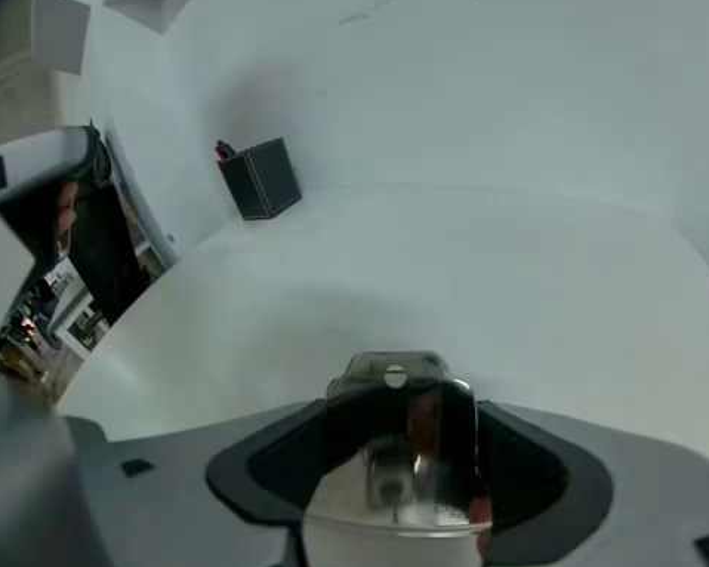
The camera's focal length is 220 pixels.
- direct distance the surface at x=207, y=407–the surface at x=224, y=218: 71.9 cm
- viewer distance to the surface at x=224, y=218: 71.4 cm
- the surface at x=466, y=345 ↔ the surface at x=499, y=185 distance: 28.8 cm
- measured distance the surface at x=313, y=261 to the surface at x=369, y=233: 7.5 cm
- the surface at x=592, y=354 camera distance: 9.1 cm
- range to the surface at x=499, y=185: 28.4 cm
